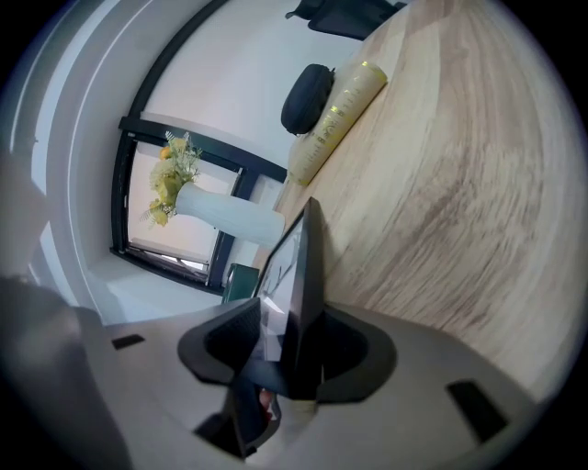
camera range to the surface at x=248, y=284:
35 centimeters.
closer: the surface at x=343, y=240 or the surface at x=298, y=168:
The surface at x=343, y=240.
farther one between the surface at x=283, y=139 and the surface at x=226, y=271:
The surface at x=226, y=271.
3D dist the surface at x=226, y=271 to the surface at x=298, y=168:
91 centimeters.
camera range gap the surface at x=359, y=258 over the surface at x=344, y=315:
3 centimeters.
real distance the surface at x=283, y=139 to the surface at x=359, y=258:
80 centimeters.
